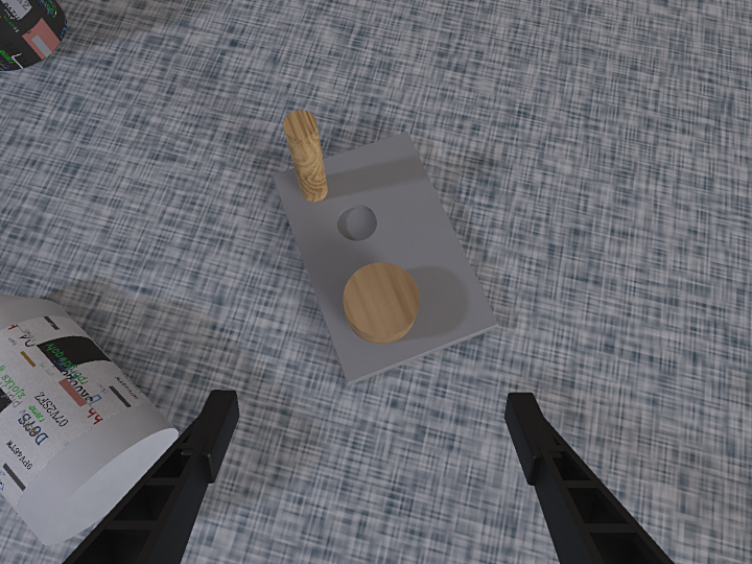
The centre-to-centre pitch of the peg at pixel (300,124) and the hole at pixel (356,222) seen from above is 1.2 inches.
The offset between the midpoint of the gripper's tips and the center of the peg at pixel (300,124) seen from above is 4.8 inches.
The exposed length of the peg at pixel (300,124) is 2.3 inches.
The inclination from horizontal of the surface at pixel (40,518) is 33°.
